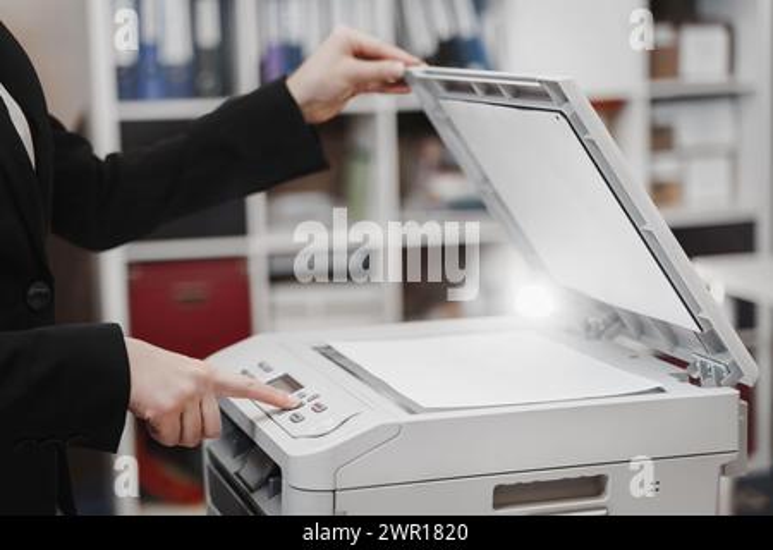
What's the camera's distance to the open scanner lid near (579, 215)?
(A) 1.53 m
(B) 0.80 m
Answer: (A)
How far is the surface at (511, 437) from where the picture was taken?
(A) 1.40 m
(B) 0.81 m
Answer: (A)
Which is closer to where the photo was taken from, the printer near (514, 372) or the surface at (289, 146)?
(A) the printer near (514, 372)
(B) the surface at (289, 146)
Answer: (A)
Which is closest to the camera between the surface at (351, 59) and the surface at (31, 311)?
(A) the surface at (351, 59)
(B) the surface at (31, 311)
Answer: (B)
Could you tell me how far apart the printer near (514, 372) and the open scanner lid near (579, 215) really are?
(A) 0.10 m
(B) 0.15 m
(C) 0.23 m
(D) 0.34 m
Answer: (B)
Distance of the surface at (289, 146) relative to the surface at (351, 59)?
(A) 0.06 m
(B) 0.11 m
(C) 0.21 m
Answer: (B)
